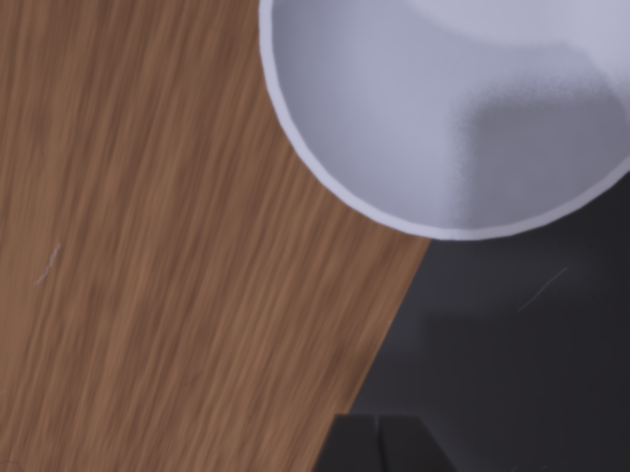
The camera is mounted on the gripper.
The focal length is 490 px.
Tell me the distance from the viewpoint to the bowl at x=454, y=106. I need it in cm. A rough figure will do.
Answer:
About 14 cm.
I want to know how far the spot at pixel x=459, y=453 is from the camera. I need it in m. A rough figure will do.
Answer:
Approximately 0.18 m.
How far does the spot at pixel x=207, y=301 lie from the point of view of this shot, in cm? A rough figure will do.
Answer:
Approximately 17 cm.
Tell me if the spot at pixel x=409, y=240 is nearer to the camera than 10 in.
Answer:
yes
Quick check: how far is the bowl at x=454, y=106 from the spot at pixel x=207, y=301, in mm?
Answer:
Roughly 103 mm in a straight line.
